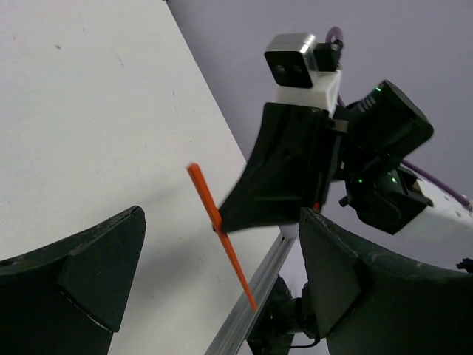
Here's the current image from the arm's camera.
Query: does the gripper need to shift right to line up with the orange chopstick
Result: no
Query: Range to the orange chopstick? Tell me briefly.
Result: The z-distance from the camera to the orange chopstick is 193mm.
